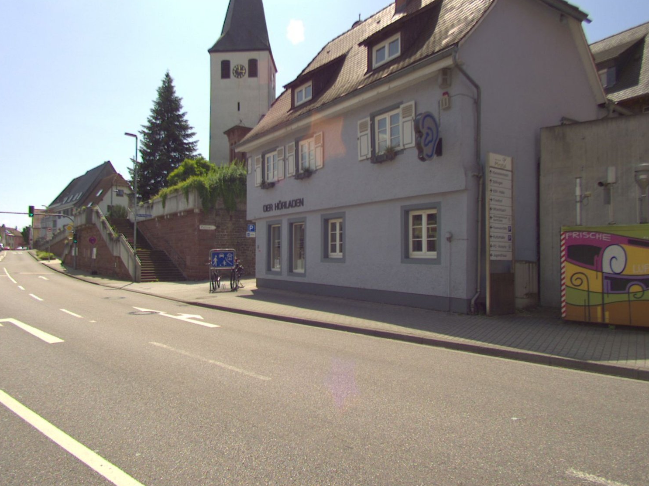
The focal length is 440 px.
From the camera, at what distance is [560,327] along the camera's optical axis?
29.0ft

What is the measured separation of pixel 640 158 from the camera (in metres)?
10.6

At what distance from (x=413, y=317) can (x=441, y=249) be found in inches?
71.0

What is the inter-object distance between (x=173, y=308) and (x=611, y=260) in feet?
36.0

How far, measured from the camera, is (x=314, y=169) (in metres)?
14.4

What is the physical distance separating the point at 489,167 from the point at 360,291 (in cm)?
479

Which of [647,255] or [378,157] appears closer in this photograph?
[647,255]

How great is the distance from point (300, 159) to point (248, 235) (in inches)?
446

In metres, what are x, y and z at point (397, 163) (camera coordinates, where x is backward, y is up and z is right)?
(-11.55, 2.00, 1.86)

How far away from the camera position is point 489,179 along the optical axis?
10.5m

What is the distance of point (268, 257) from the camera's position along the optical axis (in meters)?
16.9

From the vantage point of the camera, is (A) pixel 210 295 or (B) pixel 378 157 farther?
(A) pixel 210 295

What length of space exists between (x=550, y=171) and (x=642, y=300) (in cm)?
422

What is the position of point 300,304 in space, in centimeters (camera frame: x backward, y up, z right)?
(-1276, -175, -73)

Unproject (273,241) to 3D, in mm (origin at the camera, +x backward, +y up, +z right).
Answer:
(-17164, 46, -2024)

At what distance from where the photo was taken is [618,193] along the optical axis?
10.8m

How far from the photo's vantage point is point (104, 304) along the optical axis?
1354 cm

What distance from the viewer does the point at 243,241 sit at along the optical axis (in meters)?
25.3

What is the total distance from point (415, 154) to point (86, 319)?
8953 millimetres

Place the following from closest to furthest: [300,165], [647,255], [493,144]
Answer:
1. [647,255]
2. [493,144]
3. [300,165]

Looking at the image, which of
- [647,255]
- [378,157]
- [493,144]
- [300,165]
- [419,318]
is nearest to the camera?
[647,255]

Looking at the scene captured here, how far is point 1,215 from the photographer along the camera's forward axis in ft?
119

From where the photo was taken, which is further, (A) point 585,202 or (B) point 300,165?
(B) point 300,165
